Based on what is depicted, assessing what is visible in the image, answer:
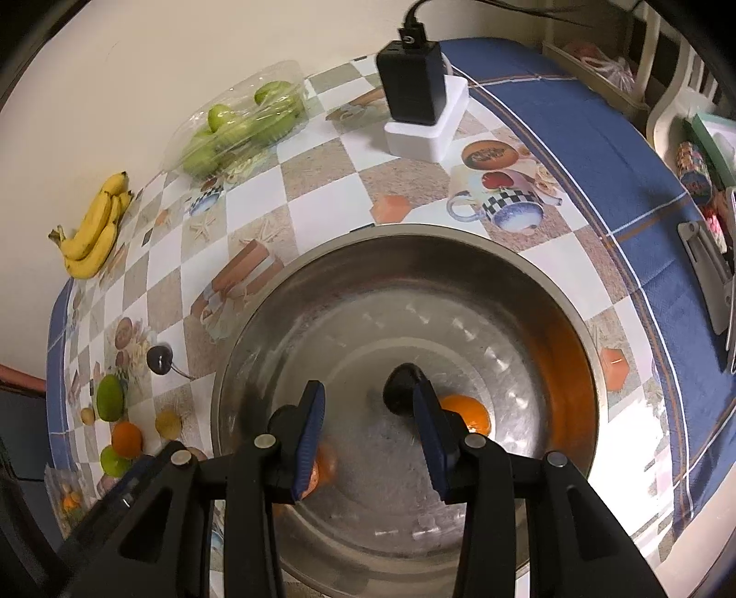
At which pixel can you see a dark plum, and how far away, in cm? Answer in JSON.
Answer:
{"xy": [399, 386], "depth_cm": 14.8}

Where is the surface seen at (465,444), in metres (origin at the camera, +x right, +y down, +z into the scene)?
(0.029, 0.038, 0.074)

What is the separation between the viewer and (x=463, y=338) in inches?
6.52

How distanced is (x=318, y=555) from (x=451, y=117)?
1.145ft

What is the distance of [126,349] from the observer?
0.817ft

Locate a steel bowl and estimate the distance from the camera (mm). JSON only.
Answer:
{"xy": [498, 337], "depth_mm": 159}

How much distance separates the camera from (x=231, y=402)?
16.6 centimetres

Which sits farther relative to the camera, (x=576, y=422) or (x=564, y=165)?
(x=564, y=165)

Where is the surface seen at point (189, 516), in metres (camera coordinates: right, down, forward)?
(-0.044, 0.050, 0.047)

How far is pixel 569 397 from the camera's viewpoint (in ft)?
0.41

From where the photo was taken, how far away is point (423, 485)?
149 millimetres

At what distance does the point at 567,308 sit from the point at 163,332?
1.098 feet

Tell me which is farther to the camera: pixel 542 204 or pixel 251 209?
pixel 251 209

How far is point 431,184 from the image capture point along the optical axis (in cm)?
20.2

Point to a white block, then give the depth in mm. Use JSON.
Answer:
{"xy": [421, 140], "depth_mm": 189}

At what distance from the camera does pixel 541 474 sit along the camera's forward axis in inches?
2.44

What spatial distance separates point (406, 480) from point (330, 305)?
12.4 centimetres

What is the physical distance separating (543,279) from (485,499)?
122 mm

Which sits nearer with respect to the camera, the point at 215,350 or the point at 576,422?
the point at 576,422

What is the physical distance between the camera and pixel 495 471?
0.06 m
